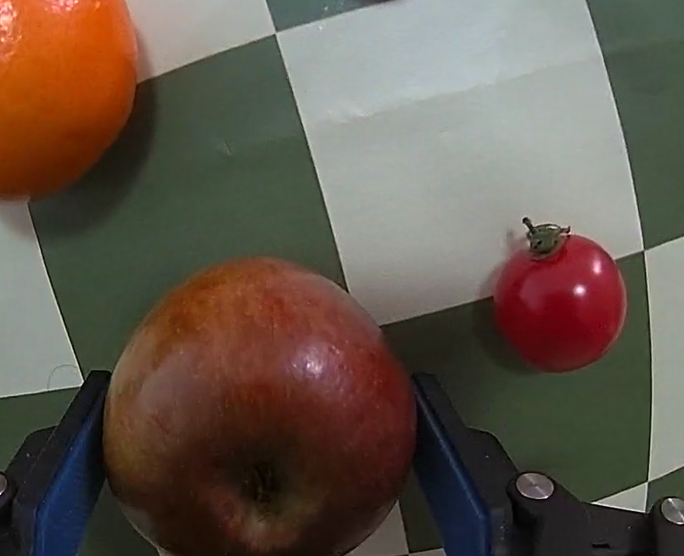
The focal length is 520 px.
(1) How far is point (x=185, y=131) away from point (x=256, y=20)?
[A] 0.5 inches
[B] 0.8 inches
[C] 1.3 inches
[D] 2.2 inches
Solution: [C]
(2) How far is point (x=147, y=62) located from point (x=204, y=366)?
[A] 6.0 inches
[B] 3.3 inches
Solution: [B]
(3) How much distance separates the camera from point (x=256, y=20)?
[A] 4.5 inches
[B] 2.7 inches
Solution: [A]
(4) Range to point (x=646, y=372)?
[A] 16.5 inches
[B] 5.2 inches
[C] 2.9 inches
[D] 9.2 inches
Solution: [B]
